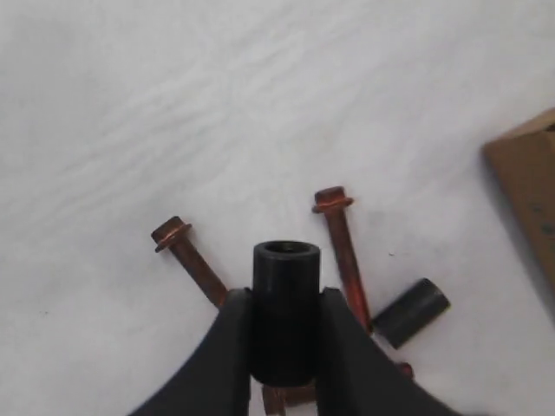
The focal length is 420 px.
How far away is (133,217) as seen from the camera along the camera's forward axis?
0.205m

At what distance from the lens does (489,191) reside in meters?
0.202

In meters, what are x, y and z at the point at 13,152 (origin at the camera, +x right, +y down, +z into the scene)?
(-0.126, -0.018, 0.201)

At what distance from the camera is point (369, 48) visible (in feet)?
0.648

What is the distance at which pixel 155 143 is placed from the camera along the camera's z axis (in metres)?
0.203

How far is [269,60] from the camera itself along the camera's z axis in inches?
8.00

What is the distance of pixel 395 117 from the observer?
0.199 m

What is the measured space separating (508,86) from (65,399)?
259 mm

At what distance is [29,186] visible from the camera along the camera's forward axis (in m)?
0.202

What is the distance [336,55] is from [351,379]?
159mm

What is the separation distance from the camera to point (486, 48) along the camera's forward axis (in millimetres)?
198

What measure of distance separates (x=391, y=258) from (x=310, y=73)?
0.097 meters

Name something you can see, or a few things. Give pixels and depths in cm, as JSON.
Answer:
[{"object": "black sleeve", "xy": [286, 268], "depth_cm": 10.4}]

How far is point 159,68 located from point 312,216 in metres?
0.101

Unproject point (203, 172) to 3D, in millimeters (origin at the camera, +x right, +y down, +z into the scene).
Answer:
(-37, -8, 203)
